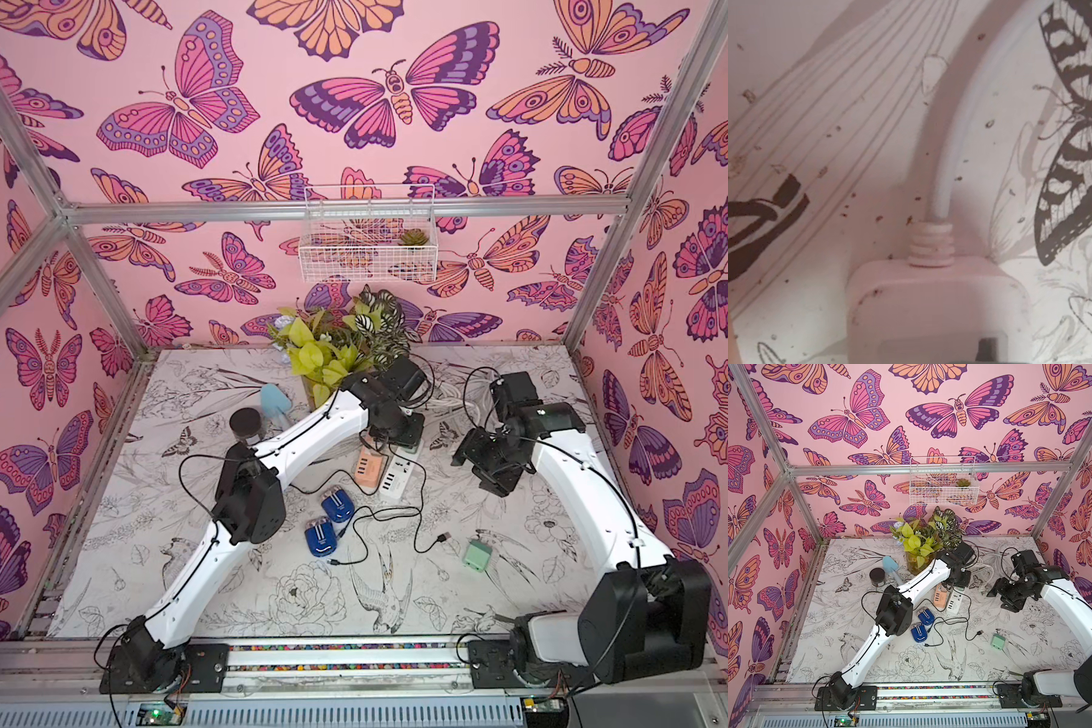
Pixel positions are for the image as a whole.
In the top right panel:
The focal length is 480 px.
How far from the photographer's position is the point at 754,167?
148mm

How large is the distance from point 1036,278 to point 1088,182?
0.116ft

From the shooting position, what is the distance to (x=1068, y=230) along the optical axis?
0.157 metres

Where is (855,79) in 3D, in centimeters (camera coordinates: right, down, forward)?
(-1.5, -2.7, 15.2)

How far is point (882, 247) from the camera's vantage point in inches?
5.94

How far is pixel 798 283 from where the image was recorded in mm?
149

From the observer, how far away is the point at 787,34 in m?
0.150

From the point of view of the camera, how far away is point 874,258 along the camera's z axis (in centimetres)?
15.1

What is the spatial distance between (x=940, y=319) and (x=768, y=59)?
8.4 centimetres

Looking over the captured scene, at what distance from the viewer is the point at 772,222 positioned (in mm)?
148

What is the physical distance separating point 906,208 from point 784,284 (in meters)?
0.041

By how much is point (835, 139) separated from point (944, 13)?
0.160 ft

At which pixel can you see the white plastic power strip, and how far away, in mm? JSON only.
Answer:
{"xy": [879, 313], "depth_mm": 120}

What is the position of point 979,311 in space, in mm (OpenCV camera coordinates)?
(18, 32, 122)

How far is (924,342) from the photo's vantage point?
12.1 cm
